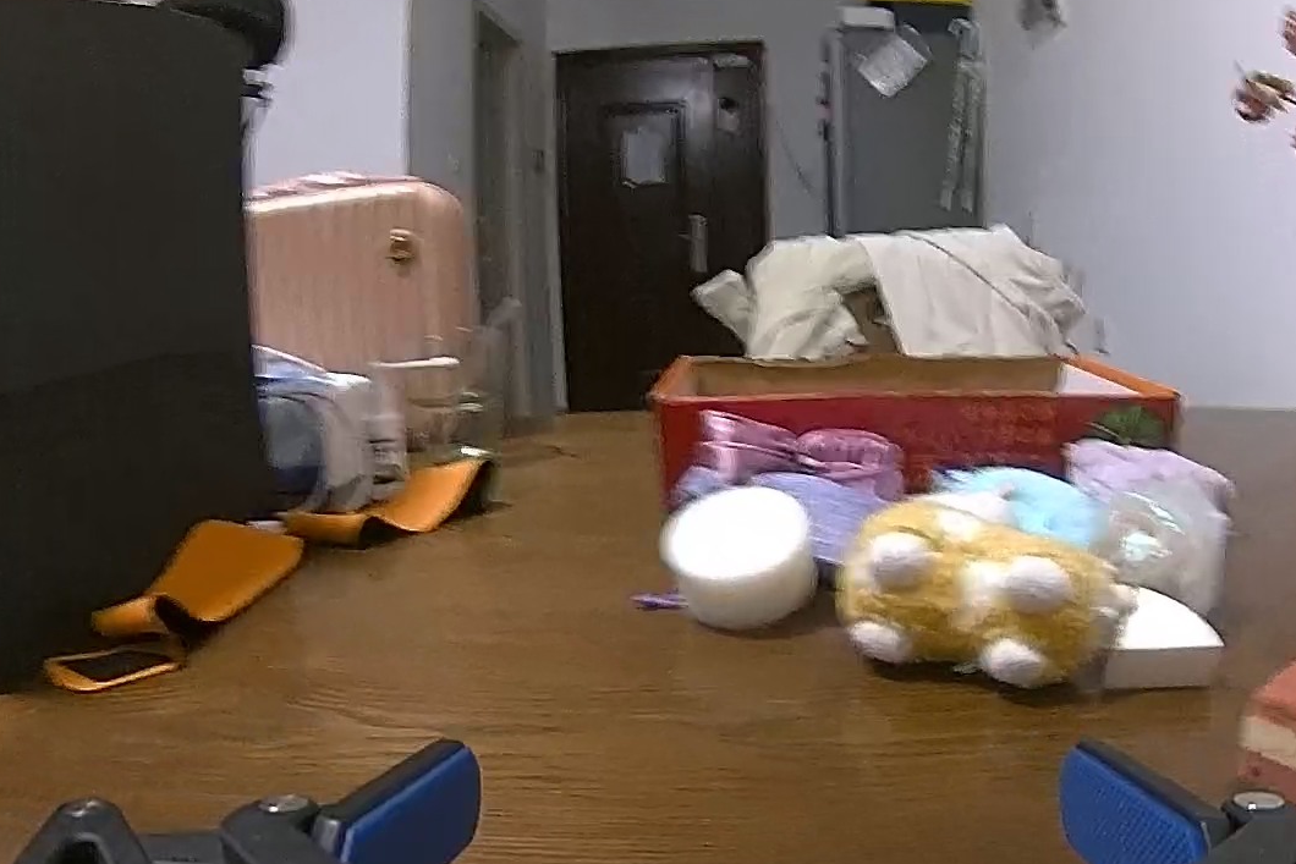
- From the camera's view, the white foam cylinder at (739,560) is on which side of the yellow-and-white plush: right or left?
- Left.
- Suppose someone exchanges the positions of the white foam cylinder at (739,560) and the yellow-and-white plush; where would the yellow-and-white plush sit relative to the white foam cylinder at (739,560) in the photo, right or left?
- Left.
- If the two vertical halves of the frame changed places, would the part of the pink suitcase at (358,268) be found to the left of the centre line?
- No.
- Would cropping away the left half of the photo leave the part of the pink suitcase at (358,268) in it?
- No.
